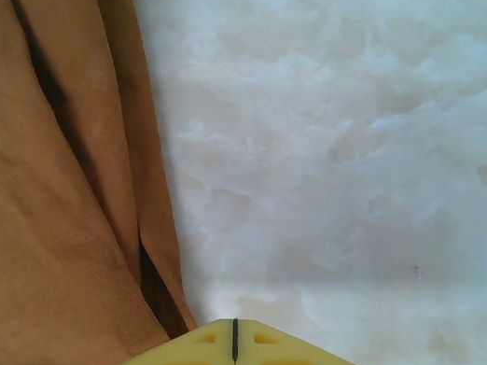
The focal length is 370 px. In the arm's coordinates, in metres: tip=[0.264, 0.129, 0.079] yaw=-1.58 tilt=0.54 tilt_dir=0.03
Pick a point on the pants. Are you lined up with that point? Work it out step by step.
Pants: pixel (30, 205)
Spot straight below the gripper: (239, 293)
Offset right in the image ≈ -0.079 m
Offset up in the image ≈ 0.037 m
Image right, in the arm's axes = (cos(yaw), sin(yaw)) = (cos(-1.58), sin(-1.58)) = (-0.009, -1.000)
Image up, in the arm's axes = (-sin(yaw), cos(yaw)) = (1.000, -0.009)
Move = offset right × image right + offset up × image up = -0.079 × (-0.009, -1.000) + 0.037 × (1.000, -0.009) = (0.038, 0.079) m
Target = tip + move = (0.264, 0.129) + (0.038, 0.079) = (0.302, 0.208) m
Distance to move = √(0.038² + 0.079²) = 0.088 m
Lined up (within 0.02 m)? 0.088 ≥ 0.02, so no
